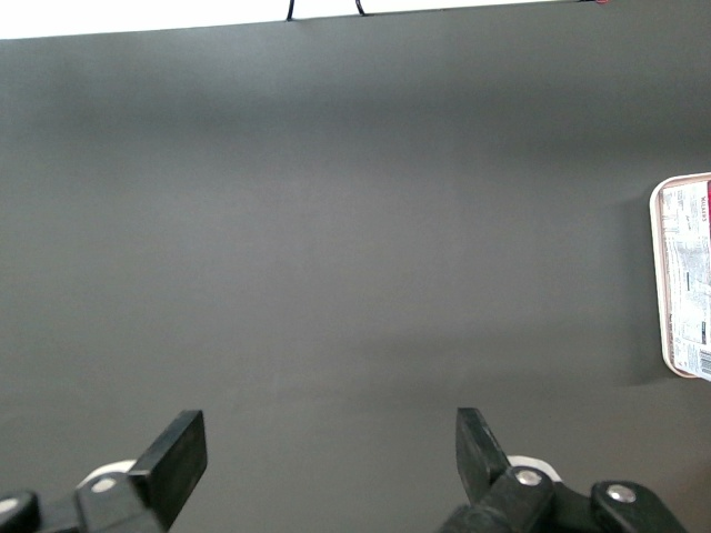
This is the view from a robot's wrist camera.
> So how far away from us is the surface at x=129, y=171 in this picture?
Around 57.0 cm
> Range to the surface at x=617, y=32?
Around 55.5 cm
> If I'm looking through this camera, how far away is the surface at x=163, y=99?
Around 56.5 cm
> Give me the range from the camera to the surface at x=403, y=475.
Around 59.4 cm
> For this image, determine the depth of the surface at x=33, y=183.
Around 57.1 cm
